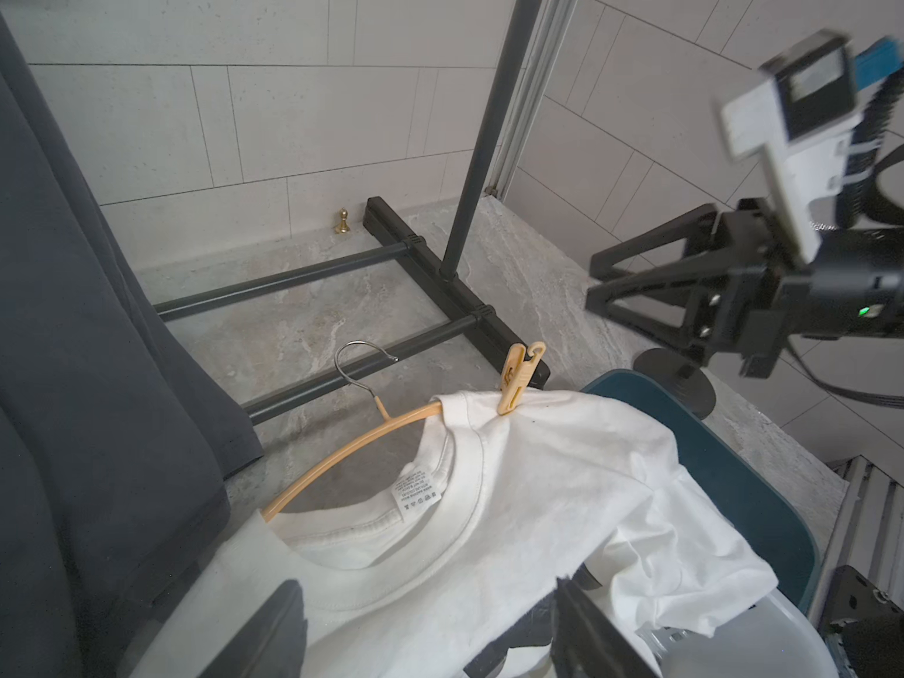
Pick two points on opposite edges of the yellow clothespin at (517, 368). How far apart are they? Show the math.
Actual span ≈ 5.3 cm
Edges: (498, 408), (529, 346)
Apparent span = √((529 - 498)² + (408 - 346)²) = 69 px
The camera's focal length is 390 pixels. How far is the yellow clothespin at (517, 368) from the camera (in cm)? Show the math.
Depth = focal length · actual span / apparent span = 390 · 5.3 / 69 = 30.0 cm
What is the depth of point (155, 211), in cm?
45.8
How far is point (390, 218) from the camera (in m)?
0.583
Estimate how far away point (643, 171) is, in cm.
62.6
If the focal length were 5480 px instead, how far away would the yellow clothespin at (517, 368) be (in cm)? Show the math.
Depth = focal length · actual span / apparent span = 5480 · 5.3 / 69 = 420.9 cm
